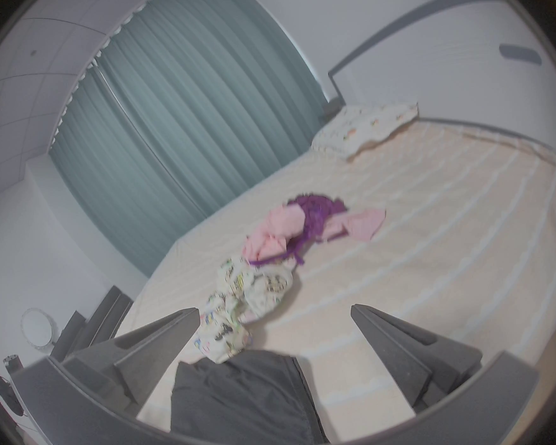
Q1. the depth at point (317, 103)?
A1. approximately 1.35 m

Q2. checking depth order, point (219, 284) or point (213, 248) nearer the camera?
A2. point (219, 284)

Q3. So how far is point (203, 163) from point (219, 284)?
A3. approximately 1.43 m

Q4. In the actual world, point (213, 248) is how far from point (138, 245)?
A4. approximately 1.99 m

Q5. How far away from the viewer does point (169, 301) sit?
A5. approximately 0.58 m

